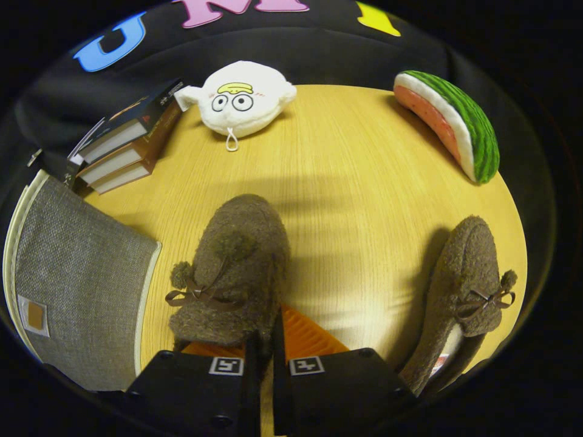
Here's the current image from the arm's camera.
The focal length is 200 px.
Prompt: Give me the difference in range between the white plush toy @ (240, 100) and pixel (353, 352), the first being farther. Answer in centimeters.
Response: 16.4 centimetres

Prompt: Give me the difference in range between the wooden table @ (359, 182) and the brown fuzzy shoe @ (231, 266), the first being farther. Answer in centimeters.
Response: 11.3 centimetres

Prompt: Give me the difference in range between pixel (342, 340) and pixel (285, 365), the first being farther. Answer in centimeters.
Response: 7.8 centimetres

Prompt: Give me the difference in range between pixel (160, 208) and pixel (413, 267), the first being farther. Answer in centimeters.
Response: 7.0 centimetres

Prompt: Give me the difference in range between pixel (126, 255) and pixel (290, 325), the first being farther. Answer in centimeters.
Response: 3.9 centimetres

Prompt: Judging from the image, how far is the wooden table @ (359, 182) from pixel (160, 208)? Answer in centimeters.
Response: 26.9 centimetres

